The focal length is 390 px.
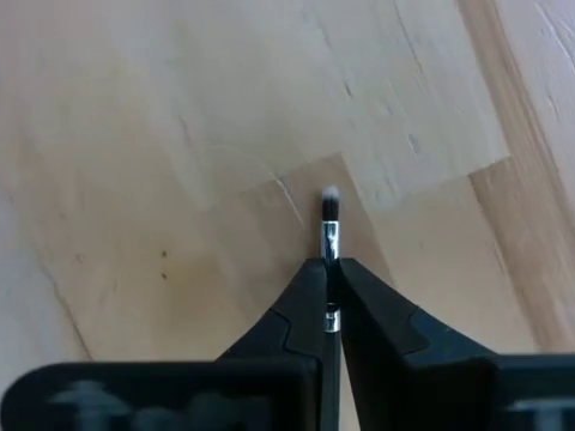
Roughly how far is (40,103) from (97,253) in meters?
0.043

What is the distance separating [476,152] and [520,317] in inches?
1.99

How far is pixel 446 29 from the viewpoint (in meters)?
0.101

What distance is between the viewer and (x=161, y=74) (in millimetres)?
103

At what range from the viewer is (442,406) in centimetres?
4.7

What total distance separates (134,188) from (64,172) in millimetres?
19

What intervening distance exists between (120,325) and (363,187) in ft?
0.259

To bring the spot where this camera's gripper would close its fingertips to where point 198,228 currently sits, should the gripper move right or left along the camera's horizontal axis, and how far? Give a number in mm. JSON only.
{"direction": "left", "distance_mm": 39}

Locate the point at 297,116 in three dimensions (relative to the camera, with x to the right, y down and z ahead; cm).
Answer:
(0.3, -2.7, 10.5)

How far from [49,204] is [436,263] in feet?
0.357

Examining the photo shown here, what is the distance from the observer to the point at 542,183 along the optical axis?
0.349ft

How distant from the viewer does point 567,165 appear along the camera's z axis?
0.106 metres

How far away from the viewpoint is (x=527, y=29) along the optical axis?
0.101 m

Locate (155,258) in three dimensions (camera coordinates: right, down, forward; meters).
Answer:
(-0.037, 0.012, 0.110)

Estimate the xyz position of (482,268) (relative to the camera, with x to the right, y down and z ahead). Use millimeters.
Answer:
(56, 15, 110)

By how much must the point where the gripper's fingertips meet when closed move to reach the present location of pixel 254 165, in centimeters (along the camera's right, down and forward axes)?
(-2.3, -3.1, -0.2)

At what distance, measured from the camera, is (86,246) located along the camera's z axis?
4.32 inches

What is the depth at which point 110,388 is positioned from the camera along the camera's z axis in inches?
1.34

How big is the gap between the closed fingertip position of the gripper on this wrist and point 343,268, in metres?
0.013

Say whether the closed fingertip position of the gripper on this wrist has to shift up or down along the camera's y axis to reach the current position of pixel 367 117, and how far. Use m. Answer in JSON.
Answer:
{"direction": "up", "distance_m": 0.044}

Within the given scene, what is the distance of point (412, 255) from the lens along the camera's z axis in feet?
0.359

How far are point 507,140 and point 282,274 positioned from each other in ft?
0.239
